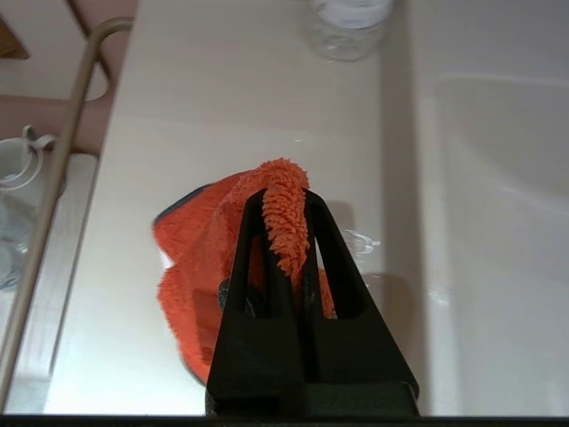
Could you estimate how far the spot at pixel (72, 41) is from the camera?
16.8 in
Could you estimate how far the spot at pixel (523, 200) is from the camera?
14.4 in
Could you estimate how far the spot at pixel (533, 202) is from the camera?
14.5 in
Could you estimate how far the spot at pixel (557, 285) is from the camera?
13.8 in
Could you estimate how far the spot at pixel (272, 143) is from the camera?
12.2 in
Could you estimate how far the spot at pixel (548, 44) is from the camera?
11.7 in
